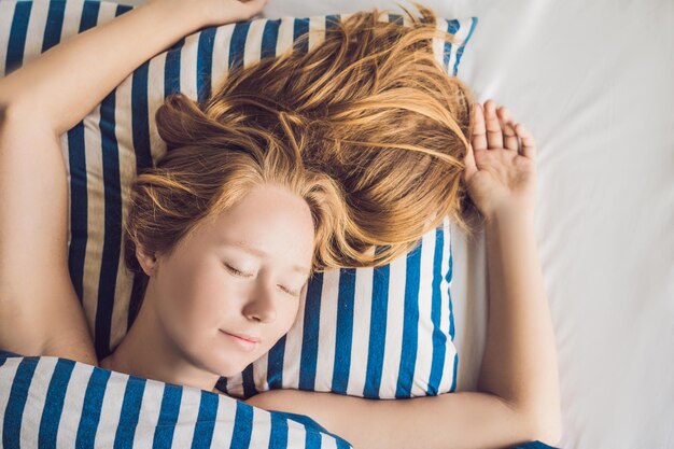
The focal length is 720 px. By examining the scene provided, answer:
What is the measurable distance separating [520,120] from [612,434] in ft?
1.86

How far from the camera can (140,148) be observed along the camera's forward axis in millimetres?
1245

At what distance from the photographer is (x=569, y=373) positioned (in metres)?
1.23

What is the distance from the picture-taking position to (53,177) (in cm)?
116

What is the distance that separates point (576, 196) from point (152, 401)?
80 centimetres

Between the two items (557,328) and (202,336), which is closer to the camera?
(202,336)

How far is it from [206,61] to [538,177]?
2.06 feet

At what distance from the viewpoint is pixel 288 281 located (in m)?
1.06

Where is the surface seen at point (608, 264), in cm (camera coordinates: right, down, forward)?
(47, 7, 125)

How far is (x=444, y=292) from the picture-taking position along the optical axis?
4.06 feet

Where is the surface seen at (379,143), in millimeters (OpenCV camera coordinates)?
(70, -132, 1183)

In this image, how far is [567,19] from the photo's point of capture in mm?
1355

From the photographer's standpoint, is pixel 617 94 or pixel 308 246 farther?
pixel 617 94

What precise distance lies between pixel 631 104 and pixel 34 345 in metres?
1.10

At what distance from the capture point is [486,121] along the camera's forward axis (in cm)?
130

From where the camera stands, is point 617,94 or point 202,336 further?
point 617,94

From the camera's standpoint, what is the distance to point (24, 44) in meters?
1.29

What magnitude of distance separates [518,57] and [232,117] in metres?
0.55

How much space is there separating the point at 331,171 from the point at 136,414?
0.48 m

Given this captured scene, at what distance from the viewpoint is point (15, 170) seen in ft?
3.68

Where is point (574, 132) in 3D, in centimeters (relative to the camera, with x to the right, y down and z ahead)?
(43, -17, 130)
